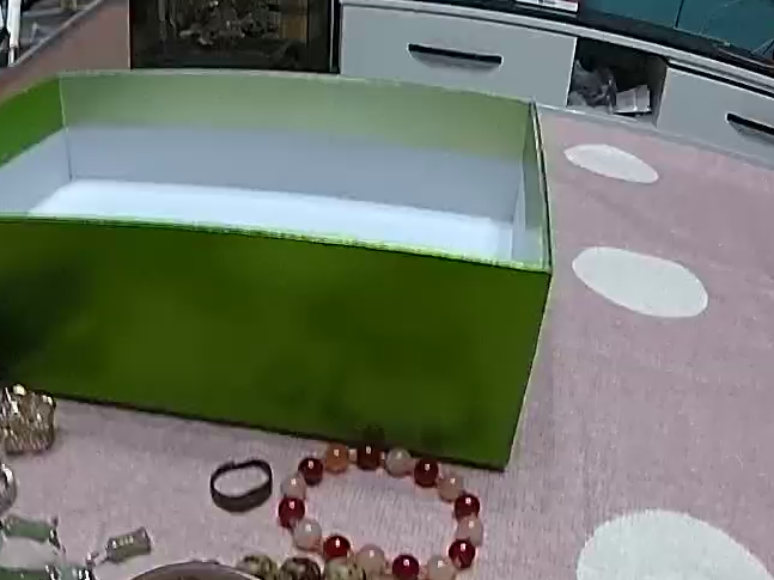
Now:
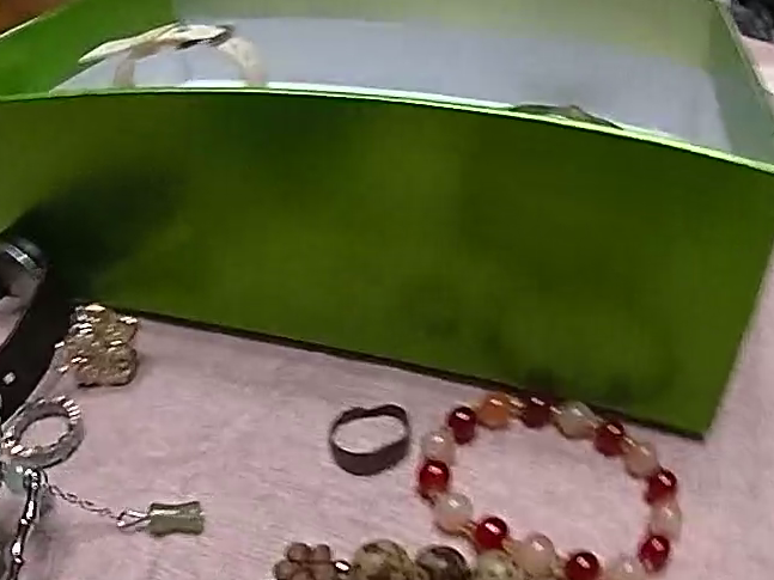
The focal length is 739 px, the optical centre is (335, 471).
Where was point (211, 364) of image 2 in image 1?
[113, 433]
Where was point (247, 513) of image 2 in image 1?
[152, 544]
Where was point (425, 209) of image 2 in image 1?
[277, 310]
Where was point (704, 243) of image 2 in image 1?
[484, 324]
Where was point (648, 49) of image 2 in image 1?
[470, 148]
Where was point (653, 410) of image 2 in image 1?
[460, 451]
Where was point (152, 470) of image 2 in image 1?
[75, 517]
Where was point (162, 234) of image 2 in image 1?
[73, 331]
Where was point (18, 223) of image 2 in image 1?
out of view
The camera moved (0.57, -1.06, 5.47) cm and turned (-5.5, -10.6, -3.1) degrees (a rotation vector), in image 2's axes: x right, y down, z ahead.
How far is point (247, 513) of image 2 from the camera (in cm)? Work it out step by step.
Match in image 1: (152, 544)
Lens distortion: small
Without the rotation = (152, 544) rotated by (5.5, 10.6, 3.1) degrees = (291, 466)
Parallax in y = 466 - 513 = -47 px
Pixels from centre = 466 - 471 = -5 px
Depth = (focal length * move down - pixels from centre * move ahead) / parallax = (739 * (-1.06) - (-5) * 5.47) / (-47) = (-783.34 - (-27.35)) / (-47) = -755.99 / (-47) = 16.1 cm
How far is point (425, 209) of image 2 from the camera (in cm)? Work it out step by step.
Match in image 1: (277, 310)
Lens distortion: too large to triangulate
Depth by eye ≈ 15.5 cm
